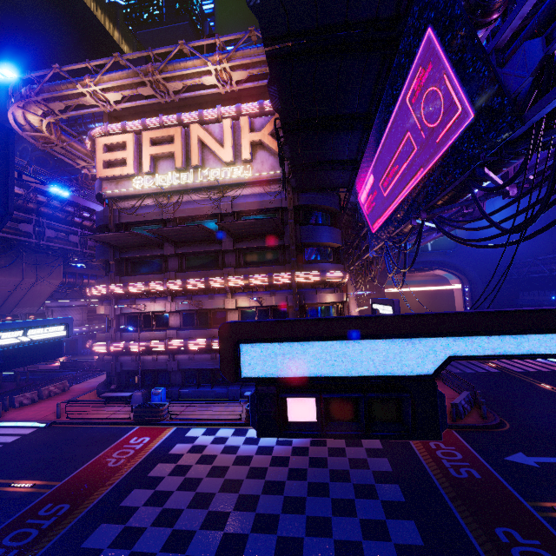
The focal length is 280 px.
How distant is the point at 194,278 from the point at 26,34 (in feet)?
266

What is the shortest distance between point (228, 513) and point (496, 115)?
14411 millimetres

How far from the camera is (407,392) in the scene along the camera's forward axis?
12.1 feet

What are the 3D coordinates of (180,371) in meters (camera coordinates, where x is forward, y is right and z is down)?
(22.70, -7.98, 7.63)

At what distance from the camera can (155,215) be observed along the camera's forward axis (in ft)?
76.9

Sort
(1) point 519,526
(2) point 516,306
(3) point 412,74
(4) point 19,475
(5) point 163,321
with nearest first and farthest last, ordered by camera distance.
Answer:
(3) point 412,74 → (1) point 519,526 → (4) point 19,475 → (5) point 163,321 → (2) point 516,306

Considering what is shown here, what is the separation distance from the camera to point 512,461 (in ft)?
40.3

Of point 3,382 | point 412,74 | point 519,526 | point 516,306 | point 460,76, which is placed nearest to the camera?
point 460,76

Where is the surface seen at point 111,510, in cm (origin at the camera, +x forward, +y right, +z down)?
(1068, -639, 893)

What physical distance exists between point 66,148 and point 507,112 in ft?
116

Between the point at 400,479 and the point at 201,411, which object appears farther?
the point at 201,411

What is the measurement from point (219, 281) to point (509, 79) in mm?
18694

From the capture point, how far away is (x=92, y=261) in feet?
96.8

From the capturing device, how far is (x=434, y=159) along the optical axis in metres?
8.73

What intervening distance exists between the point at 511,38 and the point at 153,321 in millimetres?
25041

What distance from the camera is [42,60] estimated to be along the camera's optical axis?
6712 cm

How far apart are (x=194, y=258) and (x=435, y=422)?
22077 millimetres

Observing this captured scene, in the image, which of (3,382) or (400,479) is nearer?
(400,479)

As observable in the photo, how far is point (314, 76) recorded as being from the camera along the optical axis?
1033cm

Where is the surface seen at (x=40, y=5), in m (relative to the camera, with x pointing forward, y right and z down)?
(56.09, -47.94, -54.95)

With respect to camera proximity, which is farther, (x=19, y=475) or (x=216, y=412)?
(x=216, y=412)

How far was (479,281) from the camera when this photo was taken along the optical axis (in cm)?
3997

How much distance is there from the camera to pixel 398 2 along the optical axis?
768 cm
